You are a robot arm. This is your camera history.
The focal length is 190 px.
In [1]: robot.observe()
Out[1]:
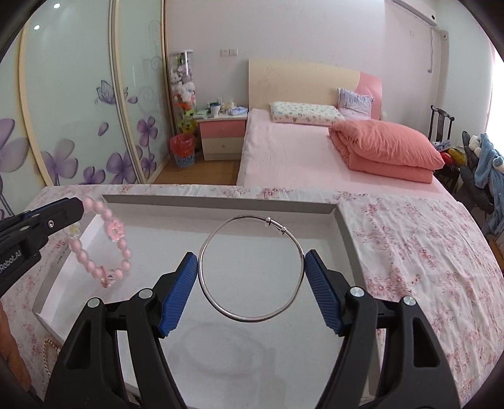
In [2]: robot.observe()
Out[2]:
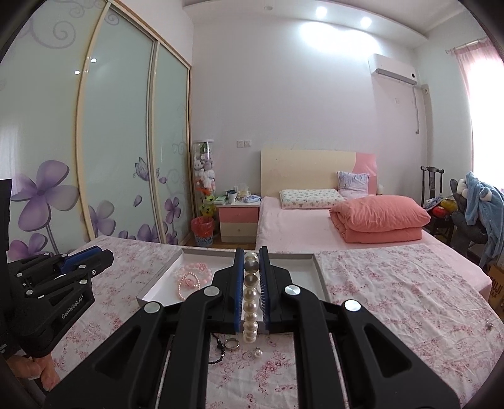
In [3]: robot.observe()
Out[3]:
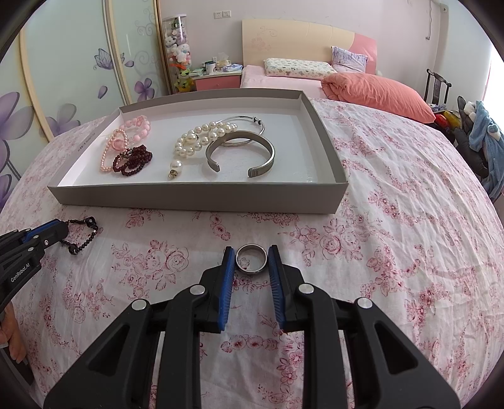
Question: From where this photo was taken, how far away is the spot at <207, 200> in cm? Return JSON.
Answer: {"answer_cm": 13.6}

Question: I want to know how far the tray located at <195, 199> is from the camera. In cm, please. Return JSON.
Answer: {"answer_cm": 13.6}

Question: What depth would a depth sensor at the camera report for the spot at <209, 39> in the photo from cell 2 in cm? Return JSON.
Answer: {"answer_cm": 188.7}

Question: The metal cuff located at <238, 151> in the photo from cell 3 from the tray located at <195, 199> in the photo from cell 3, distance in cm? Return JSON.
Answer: {"answer_cm": 8.5}

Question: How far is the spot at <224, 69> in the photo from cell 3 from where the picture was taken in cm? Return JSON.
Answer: {"answer_cm": 152.3}

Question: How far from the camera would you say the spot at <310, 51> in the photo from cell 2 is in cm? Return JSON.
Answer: {"answer_cm": 183.9}

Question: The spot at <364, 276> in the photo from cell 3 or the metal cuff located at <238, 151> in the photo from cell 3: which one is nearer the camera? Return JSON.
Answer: {"answer": "spot at <364, 276> in the photo from cell 3"}

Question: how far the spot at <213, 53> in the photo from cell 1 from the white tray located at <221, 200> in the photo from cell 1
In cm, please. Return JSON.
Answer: {"answer_cm": 200.5}

